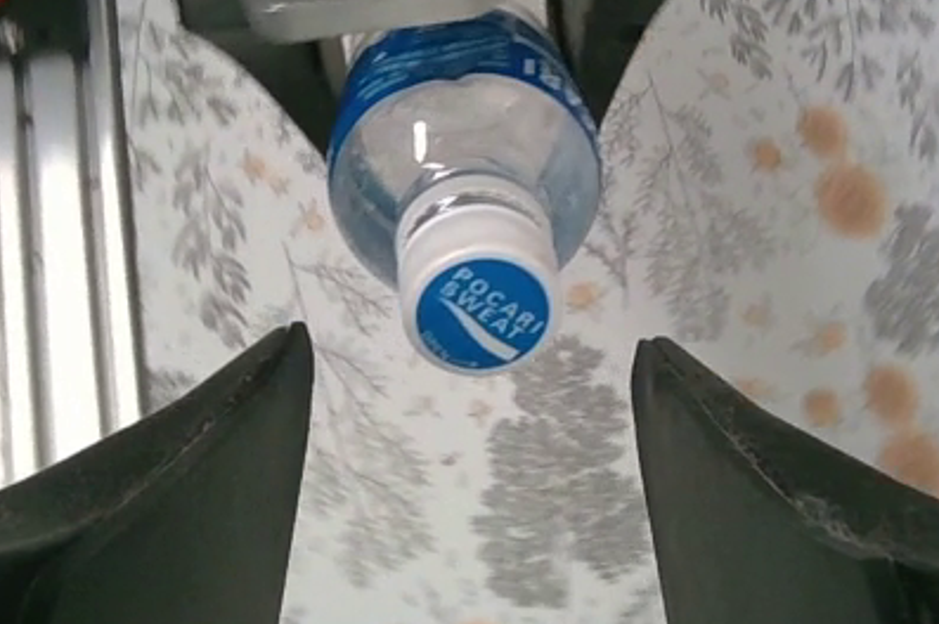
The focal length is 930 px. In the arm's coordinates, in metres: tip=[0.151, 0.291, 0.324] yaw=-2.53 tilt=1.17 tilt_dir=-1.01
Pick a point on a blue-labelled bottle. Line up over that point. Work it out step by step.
Blue-labelled bottle: at (464, 143)
Where the gripper would land: (458, 375)
Offset right in the image ≈ 0.001 m
Offset up in the image ≈ 0.049 m
Image right, in the arm's axes = (cos(yaw), sin(yaw)) = (cos(-2.53), sin(-2.53)) = (-0.819, -0.574)
Image up, in the arm's axes = (-sin(yaw), cos(yaw)) = (0.574, -0.819)
Move = offset right · image right + offset up · image up = 0.001 · (-0.819, -0.574) + 0.049 · (0.574, -0.819) = (0.027, -0.041) m
Target = tip + move = (0.151, 0.291) + (0.027, -0.041) = (0.178, 0.250) m
Length of the move = √(0.027² + (-0.041)²) = 0.049 m
Already lined up (within 0.02 m)? 0.049 ≥ 0.02, so no
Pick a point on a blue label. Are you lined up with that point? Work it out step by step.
Blue label: at (486, 310)
Where the gripper would land: (458, 375)
Offset right in the image ≈ 0.004 m
Offset up in the image ≈ 0.012 m
Image right, in the arm's axes = (cos(yaw), sin(yaw)) = (cos(-2.53), sin(-2.53)) = (-0.819, -0.574)
Image up, in the arm's axes = (-sin(yaw), cos(yaw)) = (0.574, -0.819)
Move = offset right · image right + offset up · image up = 0.004 · (-0.819, -0.574) + 0.012 · (0.574, -0.819) = (0.004, -0.012) m
Target = tip + move = (0.151, 0.291) + (0.004, -0.012) = (0.155, 0.279) m
Length of the move = √(0.004² + (-0.012)²) = 0.013 m
Lined up (within 0.02 m)? 0.013 < 0.02, so yes
